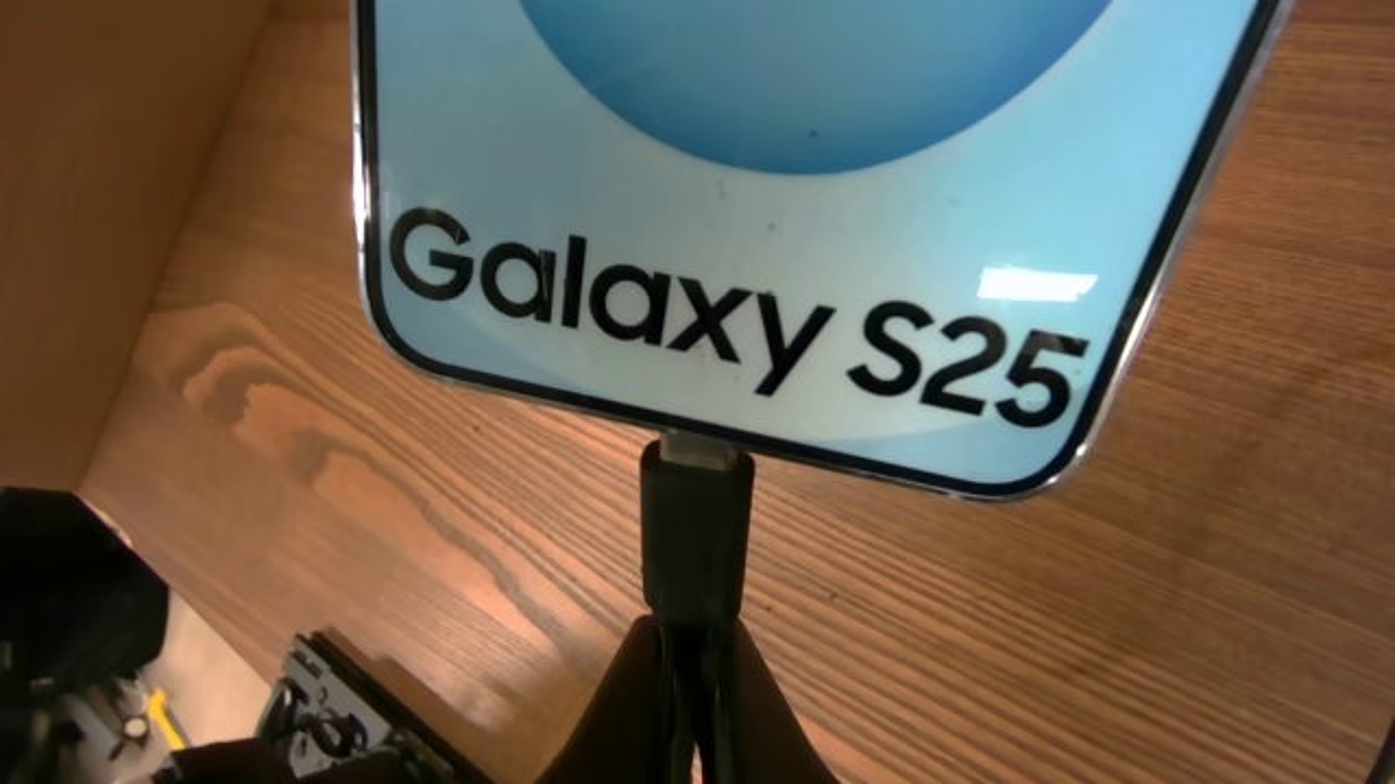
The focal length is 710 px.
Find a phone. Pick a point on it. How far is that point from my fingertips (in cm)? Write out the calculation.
Where the fingertips would meet: at (688, 649), depth: about 9.5 cm
Phone: at (772, 225), depth: about 6.3 cm
Forward = object depth - fingertip depth = 6.3 - 9.5 = -3.2 cm
Right of the fingertips: about 0.7 cm
Down from the fingertips: about -4.9 cm
Total distance = sqrt(forward^2 + right^2 + down^2) = sqrt((-3.2)^2 + 0.7^2 + (-4.9)^2) = 5.9 cm
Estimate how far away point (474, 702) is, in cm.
43.4
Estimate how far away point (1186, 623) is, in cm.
28.3
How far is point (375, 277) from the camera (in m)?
0.07
